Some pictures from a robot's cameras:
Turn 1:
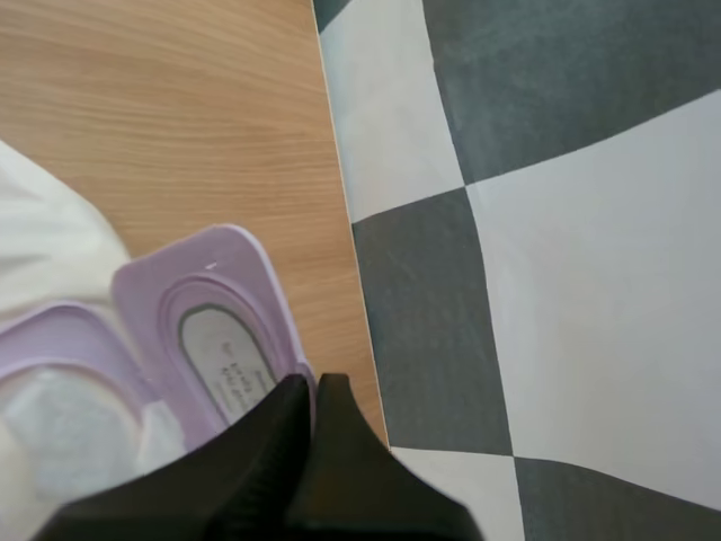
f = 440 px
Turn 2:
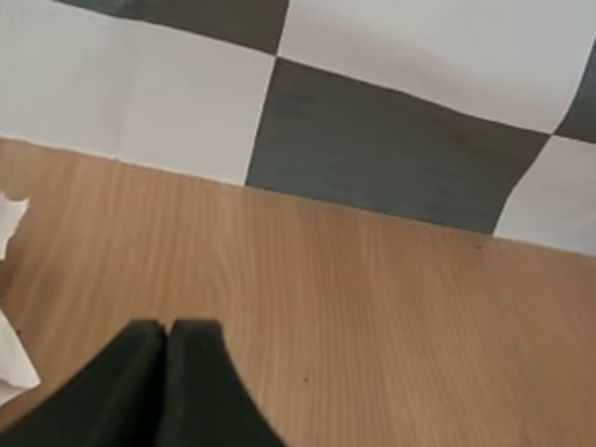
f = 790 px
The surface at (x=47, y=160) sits 17.0 inches from the camera.
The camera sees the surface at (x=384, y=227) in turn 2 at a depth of 18.3 inches.
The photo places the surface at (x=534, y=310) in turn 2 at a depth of 17.1 inches.
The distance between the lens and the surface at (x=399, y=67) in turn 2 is 16.2 inches.
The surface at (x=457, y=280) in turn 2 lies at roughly 17.3 inches from the camera.
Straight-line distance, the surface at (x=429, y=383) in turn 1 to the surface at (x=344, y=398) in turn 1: 7.4 inches.
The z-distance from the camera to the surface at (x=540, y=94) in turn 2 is 16.5 inches.
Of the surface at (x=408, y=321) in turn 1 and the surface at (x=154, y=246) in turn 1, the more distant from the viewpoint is the surface at (x=408, y=321) in turn 1.
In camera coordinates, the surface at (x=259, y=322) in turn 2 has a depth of 14.5 inches.
